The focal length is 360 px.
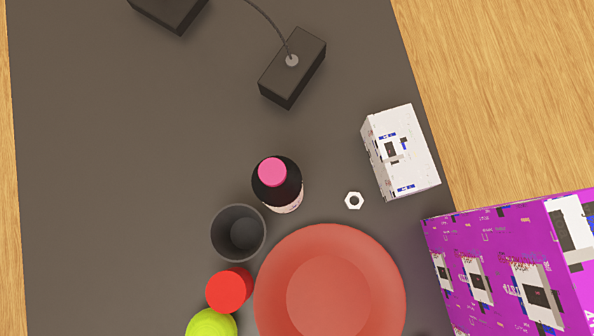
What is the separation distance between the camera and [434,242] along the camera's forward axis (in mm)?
520

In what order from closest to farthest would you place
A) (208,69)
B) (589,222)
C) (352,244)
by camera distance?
1. (589,222)
2. (352,244)
3. (208,69)

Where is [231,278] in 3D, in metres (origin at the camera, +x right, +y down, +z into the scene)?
(-0.089, 0.150, 0.483)

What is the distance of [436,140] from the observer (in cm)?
141.2

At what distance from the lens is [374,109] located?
0.600m

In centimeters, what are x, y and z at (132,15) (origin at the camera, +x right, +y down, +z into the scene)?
(-29.9, -27.7, 64.7)

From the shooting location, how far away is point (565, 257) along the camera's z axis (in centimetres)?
26.2

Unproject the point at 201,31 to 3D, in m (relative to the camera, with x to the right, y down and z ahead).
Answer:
(-0.170, -0.243, 0.637)

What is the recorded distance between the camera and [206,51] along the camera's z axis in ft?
2.064

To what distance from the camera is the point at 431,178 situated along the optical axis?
49.9 cm

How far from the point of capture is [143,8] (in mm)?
617

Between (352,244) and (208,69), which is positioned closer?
(352,244)

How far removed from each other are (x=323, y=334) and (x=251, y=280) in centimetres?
13.3

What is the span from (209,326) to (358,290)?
22.0 cm

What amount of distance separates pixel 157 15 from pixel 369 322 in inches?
23.88

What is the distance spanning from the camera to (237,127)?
60.0 cm

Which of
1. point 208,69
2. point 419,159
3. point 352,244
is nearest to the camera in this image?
point 419,159

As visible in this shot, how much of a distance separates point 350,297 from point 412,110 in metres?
0.293

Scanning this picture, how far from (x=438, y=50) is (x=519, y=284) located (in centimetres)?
135.9

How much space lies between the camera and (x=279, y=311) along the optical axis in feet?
1.750

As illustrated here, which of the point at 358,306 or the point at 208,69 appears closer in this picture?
the point at 358,306

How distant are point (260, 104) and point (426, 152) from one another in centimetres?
27.9
